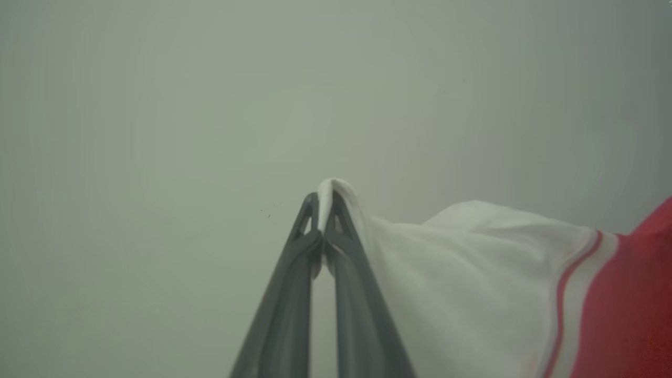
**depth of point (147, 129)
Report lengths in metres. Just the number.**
0.345

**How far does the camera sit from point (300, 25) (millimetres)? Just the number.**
387

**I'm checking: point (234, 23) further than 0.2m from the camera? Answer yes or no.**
Yes.

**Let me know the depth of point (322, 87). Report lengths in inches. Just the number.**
15.1

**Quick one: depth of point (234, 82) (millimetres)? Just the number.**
368

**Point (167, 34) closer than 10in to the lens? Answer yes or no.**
No.

